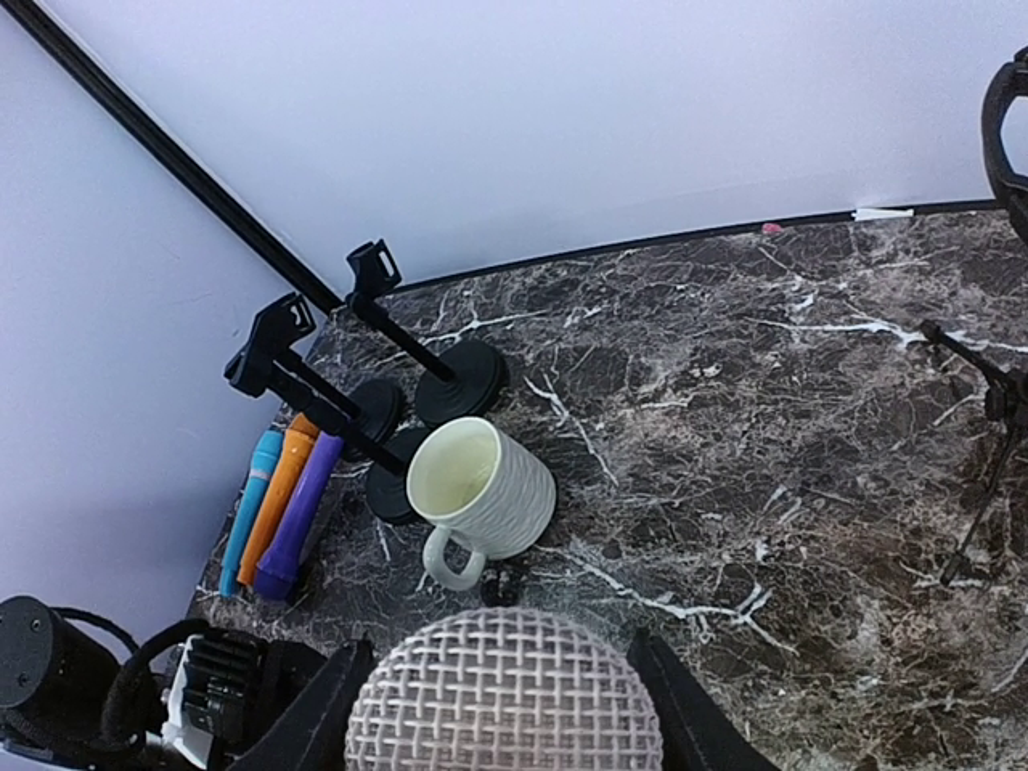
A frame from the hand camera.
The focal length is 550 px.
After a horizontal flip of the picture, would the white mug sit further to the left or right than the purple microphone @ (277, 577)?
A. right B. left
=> B
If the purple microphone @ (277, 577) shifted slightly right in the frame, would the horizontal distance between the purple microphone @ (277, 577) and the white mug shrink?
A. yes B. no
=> A
